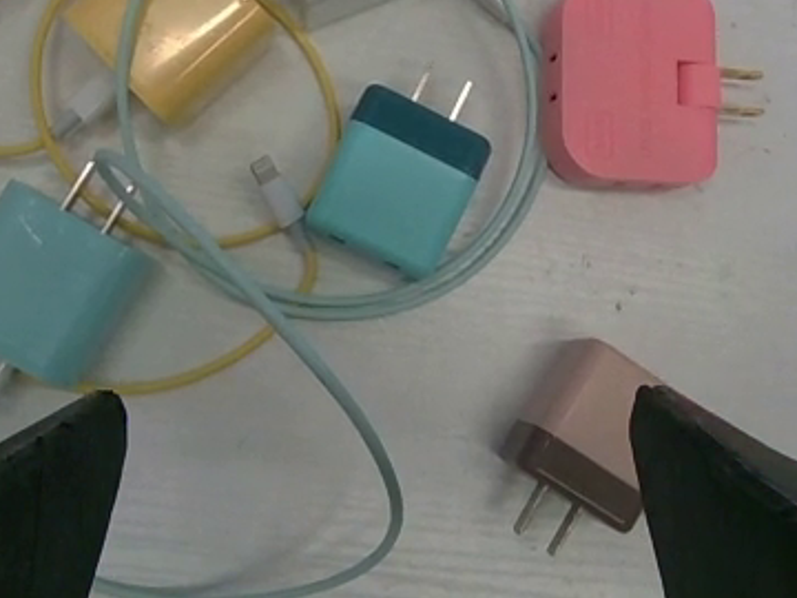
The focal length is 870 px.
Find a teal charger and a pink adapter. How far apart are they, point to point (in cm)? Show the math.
Teal charger: pixel (399, 180), depth ≈ 24.3 cm
Pink adapter: pixel (632, 80), depth ≈ 26.7 cm
Difference in the image plane ≈ 7.9 cm
Depth difference = 26.7 - 24.3 = 2.4 cm
Distance = √(difference in the image plane² + depth difference²) = √(7.9² + 2.4²) = 8.3 cm
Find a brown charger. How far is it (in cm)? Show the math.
Position in the image: (585, 441)
Edges: (556, 549), (588, 338)
Apparent size = √((588 - 556)² + (549 - 338)²) = 213 px
Real size ≈ 6.4 cm
Depth = focal length · real size / apparent size = 870 · 6.4 / 213 = 26.1 cm
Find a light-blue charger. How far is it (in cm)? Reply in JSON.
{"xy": [45, 282], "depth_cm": 22.3}
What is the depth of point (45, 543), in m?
0.115
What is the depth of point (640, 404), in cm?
14.4
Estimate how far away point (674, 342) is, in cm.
28.2
